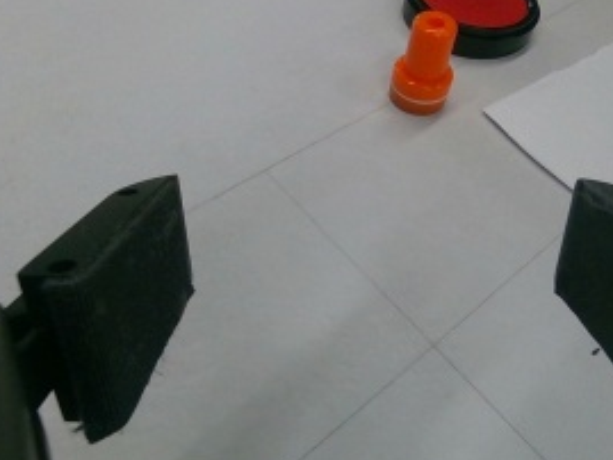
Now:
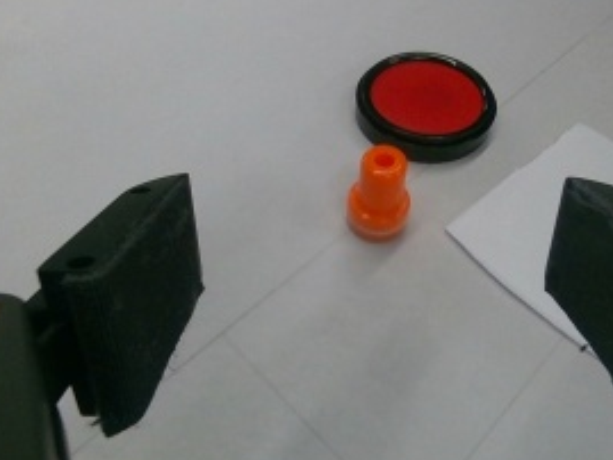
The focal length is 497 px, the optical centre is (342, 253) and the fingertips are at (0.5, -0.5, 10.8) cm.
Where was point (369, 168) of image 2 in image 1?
[421, 28]
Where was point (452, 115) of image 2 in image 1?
[495, 13]
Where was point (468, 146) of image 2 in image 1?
[509, 47]
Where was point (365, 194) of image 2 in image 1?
[412, 60]
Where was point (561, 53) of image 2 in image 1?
out of view
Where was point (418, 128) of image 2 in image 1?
[462, 21]
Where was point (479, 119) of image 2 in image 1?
[522, 20]
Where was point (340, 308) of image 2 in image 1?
[378, 162]
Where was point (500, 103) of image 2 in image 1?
[542, 12]
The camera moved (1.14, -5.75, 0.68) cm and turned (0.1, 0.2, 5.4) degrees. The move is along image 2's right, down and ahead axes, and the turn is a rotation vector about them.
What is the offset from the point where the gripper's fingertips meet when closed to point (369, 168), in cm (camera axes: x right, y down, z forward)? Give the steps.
Same point in image 1: (421, 28)
Lens distortion: small
Corrected for the turn = (421, 28) rotated by (-0.1, -0.2, -5.4) degrees = (398, 23)
Shift in y = 23 − 168 = -145 px
Pixels from centre = 23 − 253 = -230 px
Depth = (focal length × move down − pixels from centre × move ahead) ÷ shift = (497 × (-5.75) − (-230) × 0.68) ÷ (-145) = (-2857.75 − (-156.4)) ÷ (-145) = -2701.35 ÷ (-145) = 18.6 cm
Right of the camera = (x − centre x) × depth ÷ focal length = (369 − 342) × 18.6 ÷ 497 = 1.0 cm
Down from the camera = (y − centre y) × depth ÷ focal length = (168 − 253) × 18.6 ÷ 497 = -3.2 cm
From the fingertips = (right, down, depth) − fingertips = (1.0, -3.2, 18.6) − (0.5, -0.5, 10.8) = (0.5, -2.7, 7.8) cm
Would closing now pinch that exact spot? no
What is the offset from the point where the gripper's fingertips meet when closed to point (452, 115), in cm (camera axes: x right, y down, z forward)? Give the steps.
Same point in image 1: (495, 13)
Lens distortion: small
Corrected for the turn = (495, 13) rotated by (-0.1, -0.2, -5.4) degrees = (470, 1)
Shift in y = 1 − 115 = -114 px
Pixels from centre = 1 − 253 = -252 px
Depth = (focal length × move down − pixels from centre × move ahead) ÷ shift = (497 × (-5.75) − (-252) × 0.68) ÷ (-114) = (-2857.75 − (-171.36)) ÷ (-114) = -2686.39 ÷ (-114) = 23.6 cm
Right of the camera = (x − centre x) × depth ÷ focal length = (452 − 342) × 23.6 ÷ 497 = 5.2 cm
Down from the camera = (y − centre y) × depth ÷ focal length = (115 − 253) × 23.6 ÷ 497 = -6.6 cm
From the fingertips = (right, down, depth) − fingertips = (5.2, -6.6, 23.6) − (0.5, -0.5, 10.8) = (4.7, -6.1, 12.8) cm
Would closing now pinch that exact spot? no
